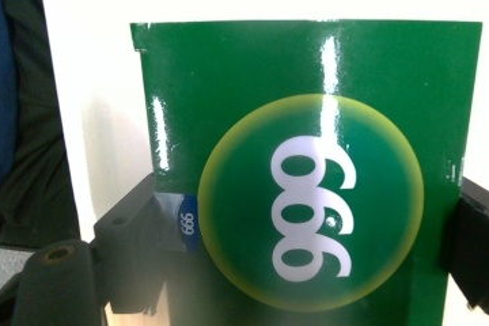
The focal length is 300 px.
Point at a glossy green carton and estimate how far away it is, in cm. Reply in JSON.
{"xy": [307, 112], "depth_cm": 6.9}
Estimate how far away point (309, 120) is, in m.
0.069
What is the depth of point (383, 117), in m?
0.069
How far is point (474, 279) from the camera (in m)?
0.071
